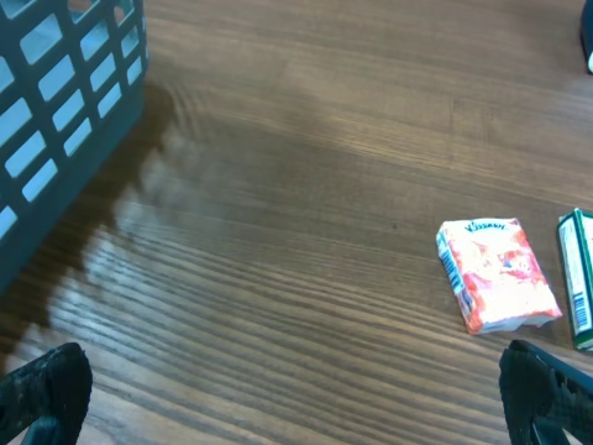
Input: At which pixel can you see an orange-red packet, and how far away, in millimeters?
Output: (498, 275), 245 millimetres
